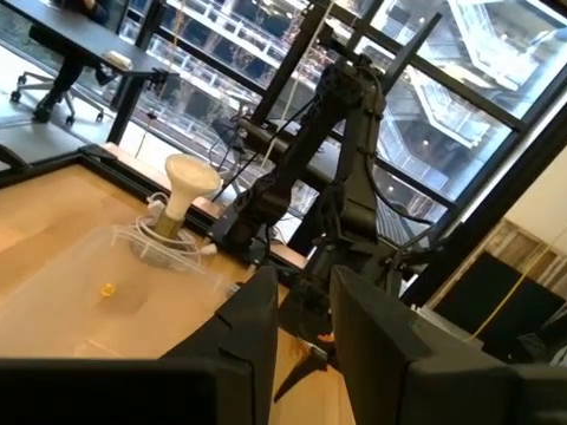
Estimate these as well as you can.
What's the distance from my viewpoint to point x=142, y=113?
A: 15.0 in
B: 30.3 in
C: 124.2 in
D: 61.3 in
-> C
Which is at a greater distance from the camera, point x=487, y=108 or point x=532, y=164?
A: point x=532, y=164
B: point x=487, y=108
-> B
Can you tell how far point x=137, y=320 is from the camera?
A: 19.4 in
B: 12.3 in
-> A
